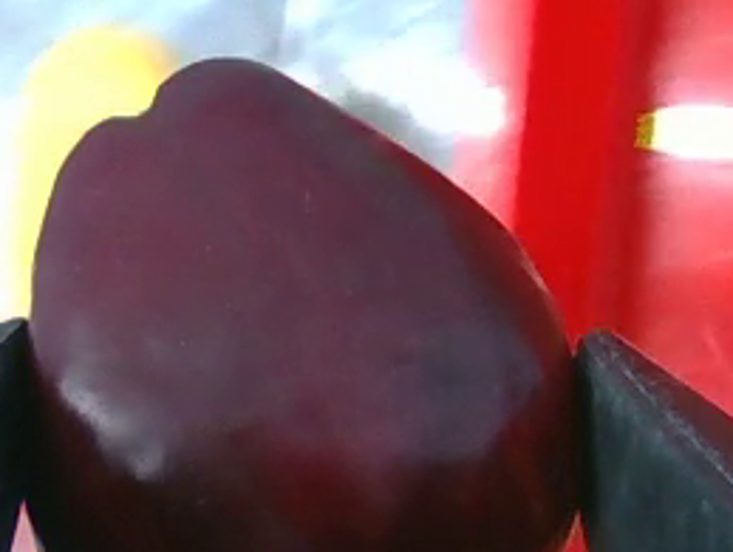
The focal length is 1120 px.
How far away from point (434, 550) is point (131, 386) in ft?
0.119

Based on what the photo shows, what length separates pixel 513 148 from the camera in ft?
0.965

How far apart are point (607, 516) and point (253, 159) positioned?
0.193 ft

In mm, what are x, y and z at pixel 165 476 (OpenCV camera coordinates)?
(-21, 21, 115)

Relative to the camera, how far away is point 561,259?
0.328m

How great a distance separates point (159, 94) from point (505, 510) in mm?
69

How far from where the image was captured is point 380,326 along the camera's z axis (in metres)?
0.122

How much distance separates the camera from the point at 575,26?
0.315m

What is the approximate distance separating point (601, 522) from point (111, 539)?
57mm

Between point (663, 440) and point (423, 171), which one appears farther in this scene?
point (423, 171)

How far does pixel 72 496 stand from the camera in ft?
0.397

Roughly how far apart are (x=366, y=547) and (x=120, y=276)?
0.041 meters

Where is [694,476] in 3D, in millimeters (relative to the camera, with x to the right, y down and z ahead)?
(28, 17, 98)

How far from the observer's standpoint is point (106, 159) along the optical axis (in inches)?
5.48

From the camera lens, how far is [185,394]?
11.7cm

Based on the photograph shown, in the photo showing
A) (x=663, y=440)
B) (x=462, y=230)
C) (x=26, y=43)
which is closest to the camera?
(x=663, y=440)

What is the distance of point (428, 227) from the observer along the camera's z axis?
130 mm

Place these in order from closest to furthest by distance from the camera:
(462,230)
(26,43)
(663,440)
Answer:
(663,440) < (462,230) < (26,43)

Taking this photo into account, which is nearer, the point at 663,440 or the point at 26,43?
the point at 663,440

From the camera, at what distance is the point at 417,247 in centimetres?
12.8

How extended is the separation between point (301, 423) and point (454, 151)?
0.277 m

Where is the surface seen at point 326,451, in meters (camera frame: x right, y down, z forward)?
(-0.004, 0.018, 0.115)
